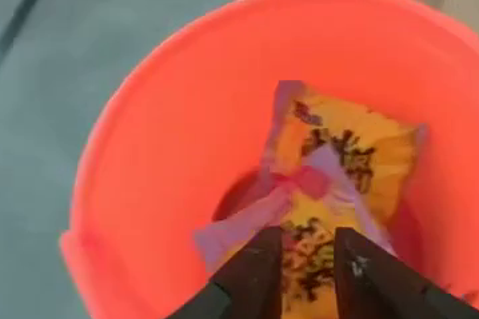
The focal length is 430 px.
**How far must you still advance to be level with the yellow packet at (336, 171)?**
8.8 cm or so.

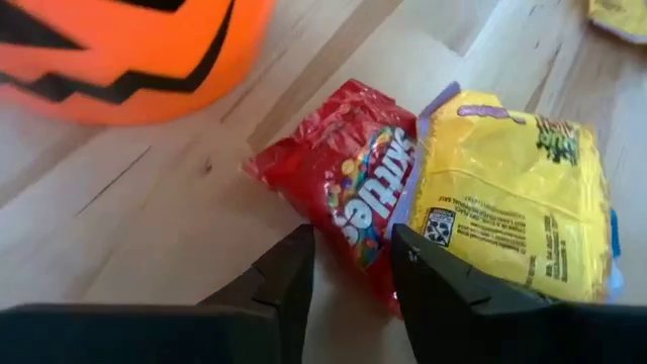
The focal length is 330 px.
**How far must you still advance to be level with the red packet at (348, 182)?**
0.6 cm or so.

